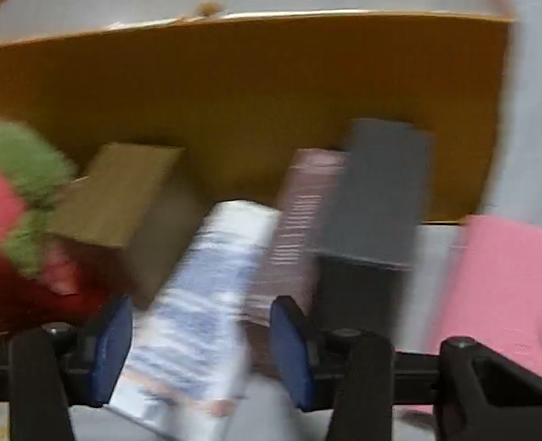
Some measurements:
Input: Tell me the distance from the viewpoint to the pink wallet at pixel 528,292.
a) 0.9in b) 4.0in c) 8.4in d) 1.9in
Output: c
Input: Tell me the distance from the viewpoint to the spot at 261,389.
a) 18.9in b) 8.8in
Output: b
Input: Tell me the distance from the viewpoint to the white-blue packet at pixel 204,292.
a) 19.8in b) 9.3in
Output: b
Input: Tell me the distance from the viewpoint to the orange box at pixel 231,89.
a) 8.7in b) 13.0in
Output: a
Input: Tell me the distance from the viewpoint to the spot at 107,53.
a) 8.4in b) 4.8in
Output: a
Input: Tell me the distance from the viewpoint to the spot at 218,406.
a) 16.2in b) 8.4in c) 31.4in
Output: b
